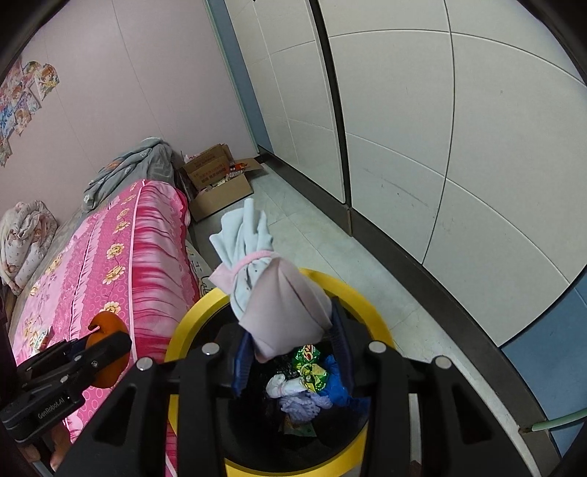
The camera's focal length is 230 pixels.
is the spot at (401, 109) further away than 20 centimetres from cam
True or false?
True

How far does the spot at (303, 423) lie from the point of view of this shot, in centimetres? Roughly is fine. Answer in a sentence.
It's about 33 centimetres away.

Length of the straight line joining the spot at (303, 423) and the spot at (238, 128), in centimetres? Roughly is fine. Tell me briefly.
Best guess: 176 centimetres.

